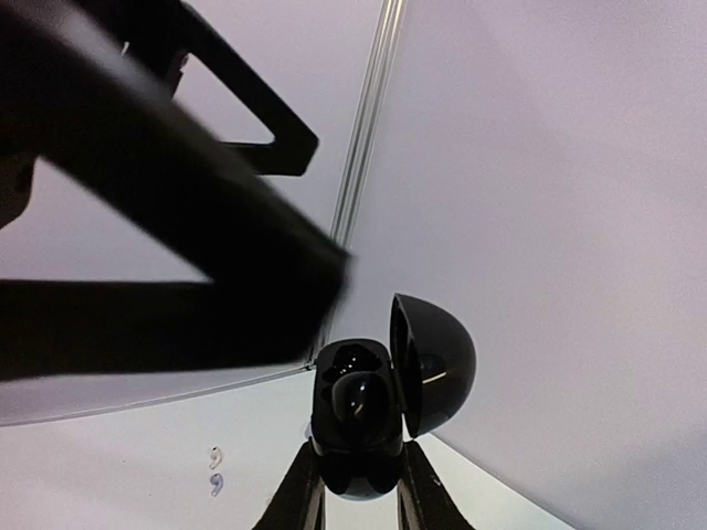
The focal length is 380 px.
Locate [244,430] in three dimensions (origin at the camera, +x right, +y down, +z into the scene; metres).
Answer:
(-0.165, 0.247, 0.509)

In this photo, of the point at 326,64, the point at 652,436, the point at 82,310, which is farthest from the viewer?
the point at 326,64

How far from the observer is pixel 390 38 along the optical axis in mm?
616

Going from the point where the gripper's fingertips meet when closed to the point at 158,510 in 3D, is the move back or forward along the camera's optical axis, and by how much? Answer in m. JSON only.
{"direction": "forward", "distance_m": 0.236}

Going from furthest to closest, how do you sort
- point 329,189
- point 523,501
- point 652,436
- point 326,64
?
1. point 329,189
2. point 326,64
3. point 523,501
4. point 652,436

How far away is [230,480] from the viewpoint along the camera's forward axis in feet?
1.342

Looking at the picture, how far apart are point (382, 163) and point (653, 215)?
1.489 feet

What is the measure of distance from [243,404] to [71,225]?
1.244 feet

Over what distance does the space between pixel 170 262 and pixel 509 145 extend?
527 mm

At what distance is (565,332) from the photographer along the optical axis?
1.450 ft

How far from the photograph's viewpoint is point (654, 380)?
35.0 cm

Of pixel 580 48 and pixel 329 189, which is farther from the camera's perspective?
pixel 329 189

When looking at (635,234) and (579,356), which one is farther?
(579,356)

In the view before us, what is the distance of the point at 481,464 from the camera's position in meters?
0.529

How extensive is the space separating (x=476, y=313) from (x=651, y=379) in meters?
0.274

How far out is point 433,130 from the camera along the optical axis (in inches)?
22.91

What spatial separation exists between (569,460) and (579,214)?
1.127ft

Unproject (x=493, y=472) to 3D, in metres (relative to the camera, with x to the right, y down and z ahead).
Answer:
(0.220, 0.332, 0.512)

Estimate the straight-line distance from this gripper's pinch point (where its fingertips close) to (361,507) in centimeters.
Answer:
41.5

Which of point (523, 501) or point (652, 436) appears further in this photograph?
point (523, 501)

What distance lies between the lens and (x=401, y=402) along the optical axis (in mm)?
88

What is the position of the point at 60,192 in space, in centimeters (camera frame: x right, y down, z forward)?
(-38.0, -9.2, 37.6)

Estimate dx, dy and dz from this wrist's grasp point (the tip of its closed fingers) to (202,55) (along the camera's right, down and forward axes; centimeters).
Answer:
(-5.2, -12.2, 1.2)

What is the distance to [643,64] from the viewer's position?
335 millimetres

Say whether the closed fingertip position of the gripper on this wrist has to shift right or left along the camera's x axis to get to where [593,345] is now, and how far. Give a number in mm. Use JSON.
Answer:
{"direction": "right", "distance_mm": 307}

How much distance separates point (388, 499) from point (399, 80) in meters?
0.676

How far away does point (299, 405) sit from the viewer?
59.9cm
